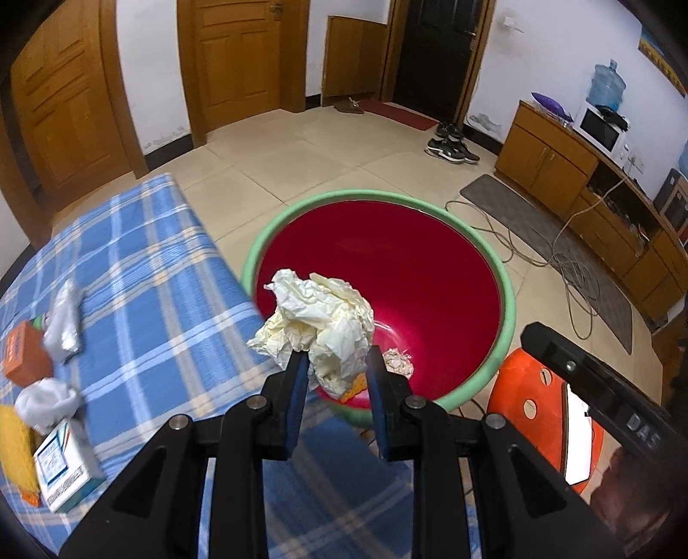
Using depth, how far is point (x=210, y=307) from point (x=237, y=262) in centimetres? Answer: 79.1 cm
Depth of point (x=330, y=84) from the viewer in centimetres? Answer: 180.0 cm
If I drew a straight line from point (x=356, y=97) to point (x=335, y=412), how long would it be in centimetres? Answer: 271.6 cm
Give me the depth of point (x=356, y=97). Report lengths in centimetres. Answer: 209.7 cm
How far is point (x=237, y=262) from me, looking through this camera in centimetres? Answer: 90.8 cm
